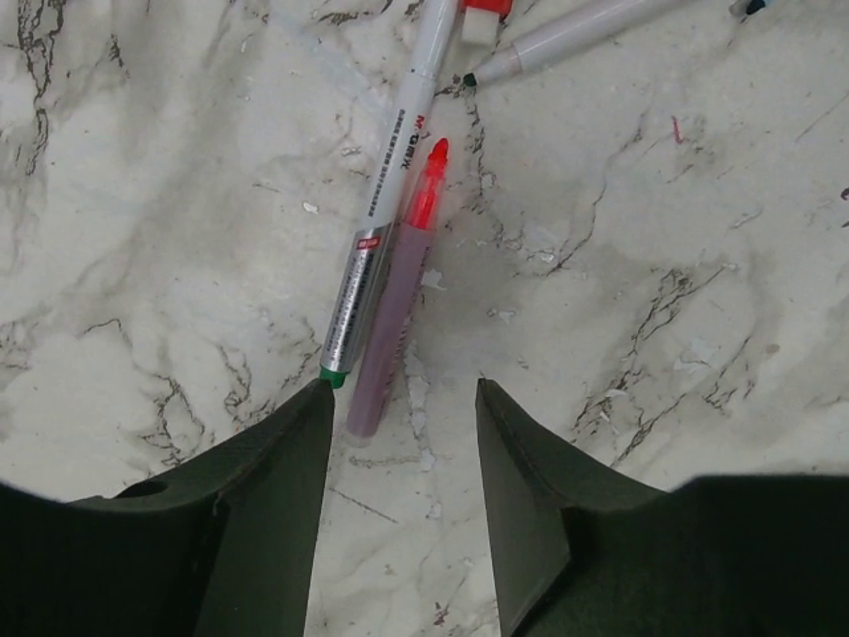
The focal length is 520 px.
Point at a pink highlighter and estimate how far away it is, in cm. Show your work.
Pixel: (417, 231)
Edges: (386, 287), (417, 295)
Size in the image = √((417 - 386)² + (295 - 287)²) = 32 px
Real size ≈ 1.0 cm
Distance from the camera = focal length × real size / size in the image = 520 × 1.0 / 32 = 16.2 cm
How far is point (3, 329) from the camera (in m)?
0.179
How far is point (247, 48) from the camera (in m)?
0.144
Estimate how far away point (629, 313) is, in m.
0.171
